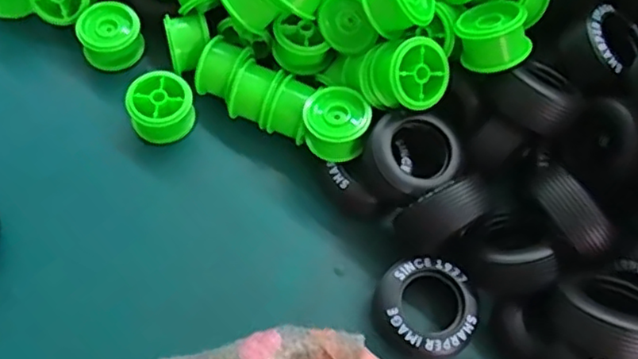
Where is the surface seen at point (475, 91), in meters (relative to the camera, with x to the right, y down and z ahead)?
(0.080, -0.045, 0.323)

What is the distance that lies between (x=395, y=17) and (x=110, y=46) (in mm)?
162

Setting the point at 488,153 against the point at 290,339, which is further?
the point at 488,153

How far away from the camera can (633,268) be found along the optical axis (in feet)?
0.951

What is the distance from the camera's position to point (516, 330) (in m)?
0.305

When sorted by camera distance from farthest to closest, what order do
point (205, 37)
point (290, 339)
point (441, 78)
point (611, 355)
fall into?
point (205, 37) > point (441, 78) > point (611, 355) > point (290, 339)

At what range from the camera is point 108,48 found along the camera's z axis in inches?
13.95

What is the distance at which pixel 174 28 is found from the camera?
34.5cm

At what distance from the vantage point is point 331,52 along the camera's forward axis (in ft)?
1.136

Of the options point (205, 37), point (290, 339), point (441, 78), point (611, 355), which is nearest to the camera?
point (290, 339)

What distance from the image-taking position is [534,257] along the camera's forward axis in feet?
0.945

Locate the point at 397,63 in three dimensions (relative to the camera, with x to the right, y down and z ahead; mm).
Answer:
(37, -54, 296)

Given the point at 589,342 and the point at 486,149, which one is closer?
the point at 589,342

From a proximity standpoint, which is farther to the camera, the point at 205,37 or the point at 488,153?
the point at 205,37

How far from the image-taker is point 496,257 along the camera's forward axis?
29.4 cm

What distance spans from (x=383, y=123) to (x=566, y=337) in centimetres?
12.8

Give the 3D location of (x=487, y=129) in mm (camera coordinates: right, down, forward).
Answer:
(84, -25, 316)

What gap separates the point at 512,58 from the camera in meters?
0.304

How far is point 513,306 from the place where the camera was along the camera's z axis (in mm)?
303

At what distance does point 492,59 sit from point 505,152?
0.045m

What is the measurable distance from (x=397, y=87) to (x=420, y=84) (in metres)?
0.011

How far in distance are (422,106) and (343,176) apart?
53 millimetres

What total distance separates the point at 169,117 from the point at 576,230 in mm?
210
